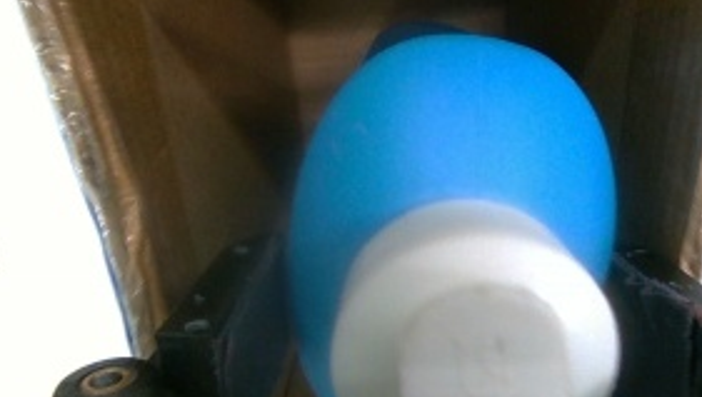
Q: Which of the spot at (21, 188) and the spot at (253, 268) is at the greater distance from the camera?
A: The spot at (21, 188).
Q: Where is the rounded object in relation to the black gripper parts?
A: It is between the black parts on the left and right.
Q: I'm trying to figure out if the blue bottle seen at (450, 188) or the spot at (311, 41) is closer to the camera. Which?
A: The blue bottle seen at (450, 188).
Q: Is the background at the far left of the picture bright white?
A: Yes, the far left is bright white.
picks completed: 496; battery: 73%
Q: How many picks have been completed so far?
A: 496 picks
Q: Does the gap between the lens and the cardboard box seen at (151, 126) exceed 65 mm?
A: Yes.
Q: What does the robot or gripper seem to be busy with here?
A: It seems to be picking up or placing an object in a box.
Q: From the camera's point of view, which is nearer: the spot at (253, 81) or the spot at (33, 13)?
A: The spot at (33, 13).
